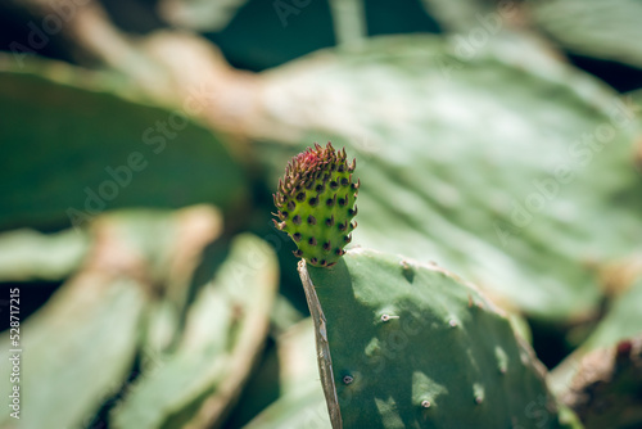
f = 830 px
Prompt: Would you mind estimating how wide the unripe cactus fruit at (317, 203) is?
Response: Approx. 3.2 cm

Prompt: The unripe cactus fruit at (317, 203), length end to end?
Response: Approx. 4.8 cm

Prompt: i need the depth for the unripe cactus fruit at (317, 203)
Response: Approx. 32.6 cm

